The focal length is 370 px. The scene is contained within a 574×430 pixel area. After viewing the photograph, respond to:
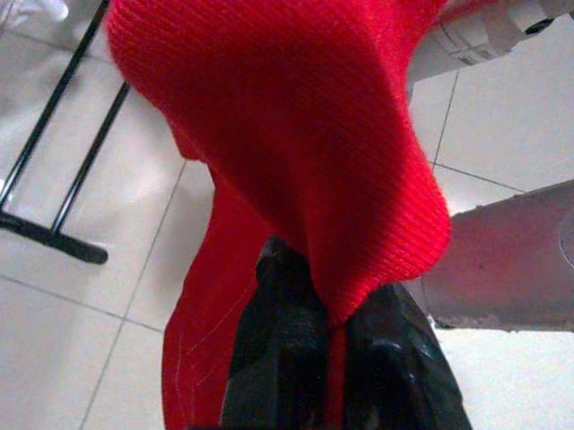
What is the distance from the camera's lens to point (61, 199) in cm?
79.3

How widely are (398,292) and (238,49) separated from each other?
0.05 metres

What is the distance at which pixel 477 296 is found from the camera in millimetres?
232

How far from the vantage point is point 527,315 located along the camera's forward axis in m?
0.21

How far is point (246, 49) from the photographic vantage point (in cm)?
5.2

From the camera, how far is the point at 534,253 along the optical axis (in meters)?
0.20

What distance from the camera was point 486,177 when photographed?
84.4cm

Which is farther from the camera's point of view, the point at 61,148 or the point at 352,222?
the point at 61,148

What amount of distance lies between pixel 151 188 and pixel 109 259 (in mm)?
179

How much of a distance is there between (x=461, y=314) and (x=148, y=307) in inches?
27.63

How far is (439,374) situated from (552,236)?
0.18 m

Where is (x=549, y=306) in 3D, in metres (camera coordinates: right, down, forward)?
(0.144, 0.051, 0.200)

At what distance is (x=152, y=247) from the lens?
0.80m

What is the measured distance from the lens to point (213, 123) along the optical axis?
0.06 meters

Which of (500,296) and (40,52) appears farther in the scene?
(40,52)

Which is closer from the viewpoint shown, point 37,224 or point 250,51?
point 250,51

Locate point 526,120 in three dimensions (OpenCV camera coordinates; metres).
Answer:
(0.562, -0.229, 0.856)

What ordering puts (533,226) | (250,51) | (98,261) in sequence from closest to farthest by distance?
1. (250,51)
2. (533,226)
3. (98,261)

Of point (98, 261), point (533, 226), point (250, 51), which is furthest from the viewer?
point (98, 261)

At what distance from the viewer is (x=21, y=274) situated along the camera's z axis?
775 millimetres

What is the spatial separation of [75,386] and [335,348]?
2.993ft

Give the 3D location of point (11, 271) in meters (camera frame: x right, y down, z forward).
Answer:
(-0.610, 0.122, 0.776)
